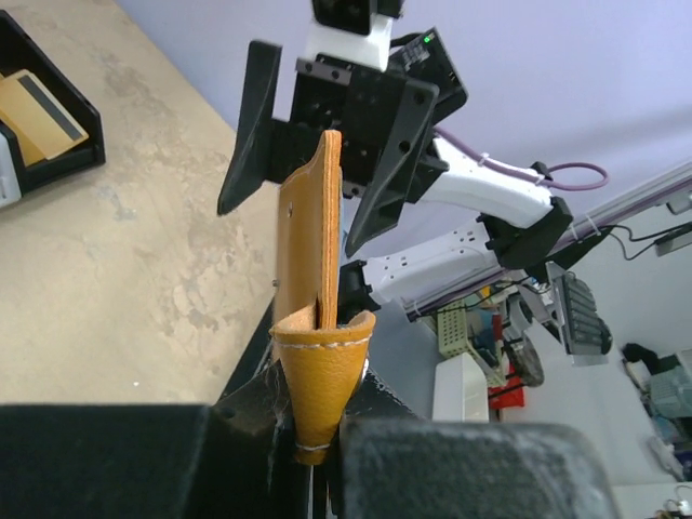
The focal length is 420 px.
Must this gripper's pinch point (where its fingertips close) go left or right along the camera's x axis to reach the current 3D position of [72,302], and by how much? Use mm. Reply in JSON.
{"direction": "left", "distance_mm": 299}

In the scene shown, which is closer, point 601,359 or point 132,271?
point 132,271

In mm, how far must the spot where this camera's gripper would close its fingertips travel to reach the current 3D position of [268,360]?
523

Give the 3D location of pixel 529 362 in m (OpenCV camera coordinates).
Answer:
(0.874, 0.489, 2.058)

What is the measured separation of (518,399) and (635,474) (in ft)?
2.668

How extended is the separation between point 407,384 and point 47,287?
2.205ft

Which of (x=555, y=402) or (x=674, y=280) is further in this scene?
(x=555, y=402)

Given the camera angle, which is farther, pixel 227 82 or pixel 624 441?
pixel 624 441

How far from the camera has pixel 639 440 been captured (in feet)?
7.908

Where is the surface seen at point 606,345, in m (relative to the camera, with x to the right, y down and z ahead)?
(0.614, 0.198, 1.005)

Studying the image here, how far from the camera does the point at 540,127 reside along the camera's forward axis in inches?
30.45

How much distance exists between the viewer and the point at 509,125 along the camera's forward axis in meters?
0.783

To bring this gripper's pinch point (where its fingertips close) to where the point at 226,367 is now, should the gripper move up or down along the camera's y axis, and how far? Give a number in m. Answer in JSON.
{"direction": "down", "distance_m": 0.118}

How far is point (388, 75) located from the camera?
285 mm

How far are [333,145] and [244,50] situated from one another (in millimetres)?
790

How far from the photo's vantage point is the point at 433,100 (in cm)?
27.5

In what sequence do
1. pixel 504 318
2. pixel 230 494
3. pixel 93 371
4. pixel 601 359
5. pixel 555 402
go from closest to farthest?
pixel 230 494 < pixel 93 371 < pixel 601 359 < pixel 504 318 < pixel 555 402

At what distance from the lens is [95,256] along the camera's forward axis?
1.651 ft

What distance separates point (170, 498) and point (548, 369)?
345.6 cm

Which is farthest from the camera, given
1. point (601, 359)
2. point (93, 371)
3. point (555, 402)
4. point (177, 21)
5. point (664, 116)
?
point (555, 402)

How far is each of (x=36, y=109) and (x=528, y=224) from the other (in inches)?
23.81

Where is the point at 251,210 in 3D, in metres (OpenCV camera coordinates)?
(-0.184, -0.097, 0.775)

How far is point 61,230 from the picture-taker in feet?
1.590

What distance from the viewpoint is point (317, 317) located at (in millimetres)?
109

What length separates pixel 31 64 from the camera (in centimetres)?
48.3

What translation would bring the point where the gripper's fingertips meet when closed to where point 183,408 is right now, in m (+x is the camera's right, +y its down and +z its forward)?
(-0.005, -0.013, -0.115)

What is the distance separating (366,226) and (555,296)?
2.097 feet
